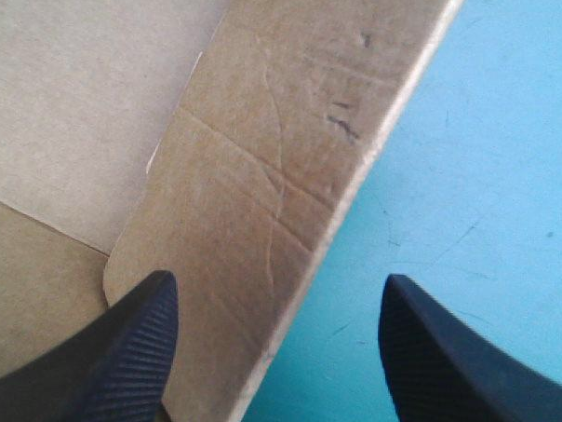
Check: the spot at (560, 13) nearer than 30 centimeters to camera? Yes
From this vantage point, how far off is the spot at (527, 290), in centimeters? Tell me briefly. From the lens, the spot at (527, 290) is about 23.6 centimeters away.
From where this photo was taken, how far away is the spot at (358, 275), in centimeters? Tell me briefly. The spot at (358, 275) sits 23.8 centimeters from the camera.
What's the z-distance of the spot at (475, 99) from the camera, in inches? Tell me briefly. In camera coordinates, the spot at (475, 99) has a depth of 8.5 inches.
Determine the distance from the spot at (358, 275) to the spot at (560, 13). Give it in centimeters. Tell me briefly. The distance separating the spot at (358, 275) and the spot at (560, 13) is roughly 15.3 centimeters.
